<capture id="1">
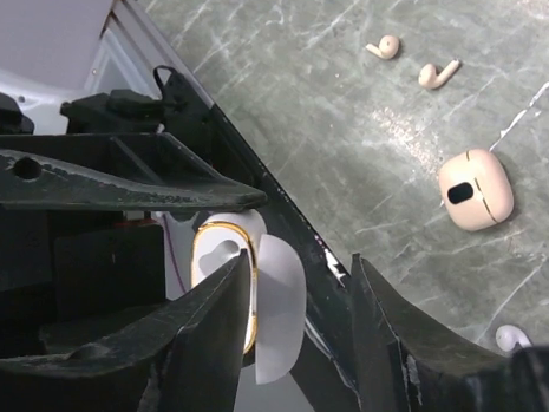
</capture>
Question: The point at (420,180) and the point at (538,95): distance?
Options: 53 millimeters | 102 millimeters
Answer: 102 millimeters

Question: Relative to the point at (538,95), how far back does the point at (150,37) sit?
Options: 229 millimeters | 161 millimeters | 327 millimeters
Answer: 327 millimeters

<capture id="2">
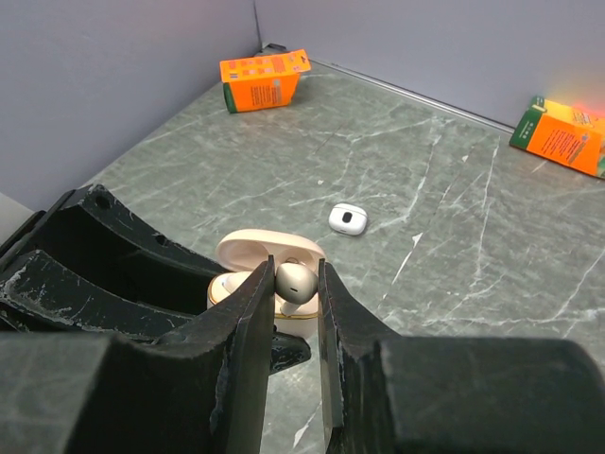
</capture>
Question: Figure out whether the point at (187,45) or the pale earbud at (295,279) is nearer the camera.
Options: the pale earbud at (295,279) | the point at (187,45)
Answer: the pale earbud at (295,279)

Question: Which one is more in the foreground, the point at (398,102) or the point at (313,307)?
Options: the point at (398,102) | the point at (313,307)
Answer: the point at (313,307)

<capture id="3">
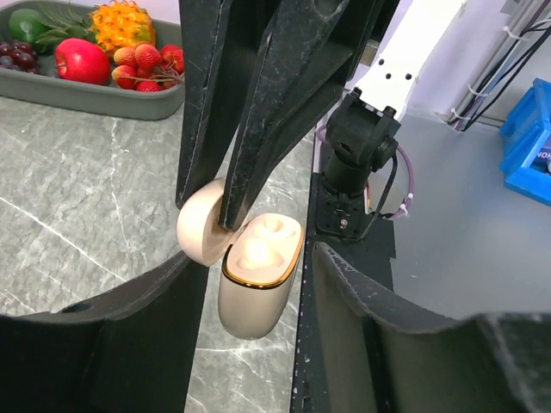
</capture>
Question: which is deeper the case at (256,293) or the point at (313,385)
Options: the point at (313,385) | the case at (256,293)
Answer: the point at (313,385)

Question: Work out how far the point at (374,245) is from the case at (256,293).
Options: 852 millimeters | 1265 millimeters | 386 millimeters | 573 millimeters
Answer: 386 millimeters

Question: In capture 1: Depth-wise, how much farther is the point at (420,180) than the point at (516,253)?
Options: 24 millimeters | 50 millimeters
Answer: 50 millimeters

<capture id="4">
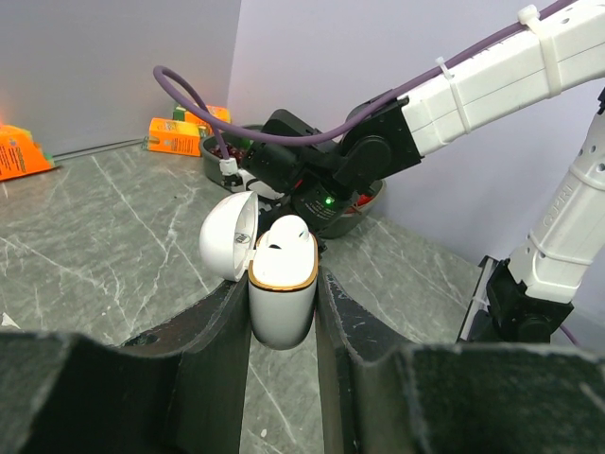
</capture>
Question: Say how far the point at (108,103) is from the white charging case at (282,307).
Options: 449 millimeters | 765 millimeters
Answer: 765 millimeters

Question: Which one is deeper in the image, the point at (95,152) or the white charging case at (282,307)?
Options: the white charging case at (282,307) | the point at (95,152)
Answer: the point at (95,152)

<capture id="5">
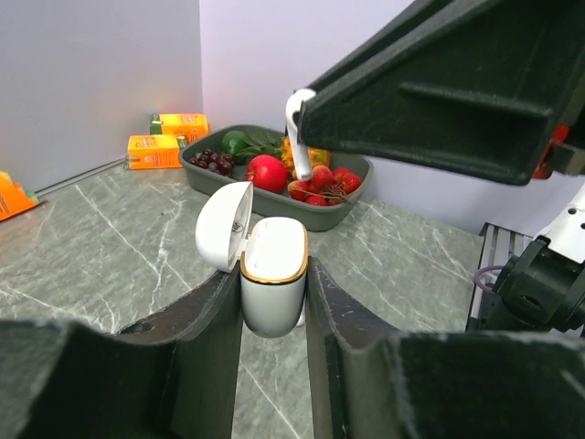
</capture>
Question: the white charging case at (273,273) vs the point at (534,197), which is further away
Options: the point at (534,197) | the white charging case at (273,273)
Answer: the point at (534,197)

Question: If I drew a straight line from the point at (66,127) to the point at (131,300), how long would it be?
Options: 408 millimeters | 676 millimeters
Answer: 408 millimeters

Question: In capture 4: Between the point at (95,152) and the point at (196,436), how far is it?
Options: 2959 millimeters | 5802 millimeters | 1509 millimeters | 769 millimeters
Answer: 769 millimeters

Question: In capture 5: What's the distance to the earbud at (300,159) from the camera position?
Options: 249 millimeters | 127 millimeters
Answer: 127 millimeters

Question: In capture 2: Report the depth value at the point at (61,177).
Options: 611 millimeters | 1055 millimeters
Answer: 611 millimeters

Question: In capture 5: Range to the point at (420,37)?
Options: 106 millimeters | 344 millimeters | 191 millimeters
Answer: 106 millimeters

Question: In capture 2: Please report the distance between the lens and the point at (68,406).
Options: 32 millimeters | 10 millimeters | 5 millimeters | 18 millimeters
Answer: 32 millimeters

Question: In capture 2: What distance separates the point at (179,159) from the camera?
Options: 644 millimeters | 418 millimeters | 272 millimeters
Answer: 644 millimeters

